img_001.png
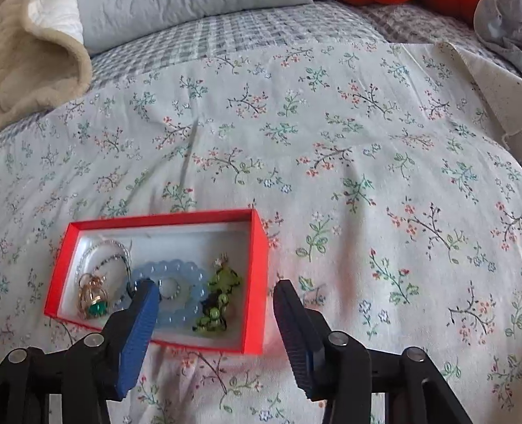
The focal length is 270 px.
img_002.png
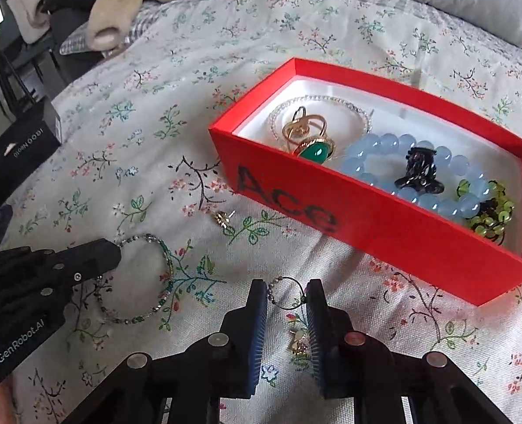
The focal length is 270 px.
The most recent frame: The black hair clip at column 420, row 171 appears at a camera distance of 11.1 cm.
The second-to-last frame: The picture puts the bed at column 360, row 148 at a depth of 26.8 cm.
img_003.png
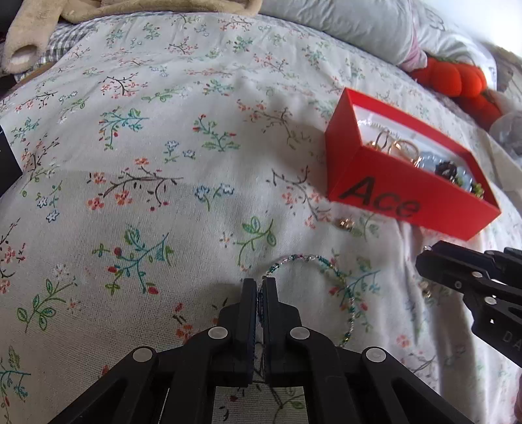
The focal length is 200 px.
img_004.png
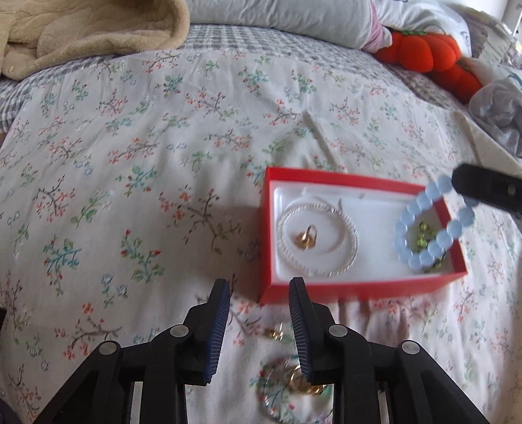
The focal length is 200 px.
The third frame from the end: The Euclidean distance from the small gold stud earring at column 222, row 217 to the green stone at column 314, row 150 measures 7.5 cm.
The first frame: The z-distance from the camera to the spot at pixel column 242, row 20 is 49.6 cm.
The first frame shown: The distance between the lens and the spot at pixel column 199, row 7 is 49.3 cm.
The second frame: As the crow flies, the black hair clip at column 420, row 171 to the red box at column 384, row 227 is 3.3 cm.
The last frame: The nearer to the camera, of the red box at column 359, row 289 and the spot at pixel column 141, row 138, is the red box at column 359, row 289.
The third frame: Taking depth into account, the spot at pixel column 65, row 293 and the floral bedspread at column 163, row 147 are 11.9 cm apart.
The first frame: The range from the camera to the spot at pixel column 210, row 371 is 17.6 cm.
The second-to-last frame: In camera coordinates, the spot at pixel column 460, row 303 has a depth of 14.1 cm.
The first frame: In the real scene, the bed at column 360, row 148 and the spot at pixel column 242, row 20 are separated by 44.4 cm, point to point.
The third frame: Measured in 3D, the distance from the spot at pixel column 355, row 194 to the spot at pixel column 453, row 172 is 10.6 cm.
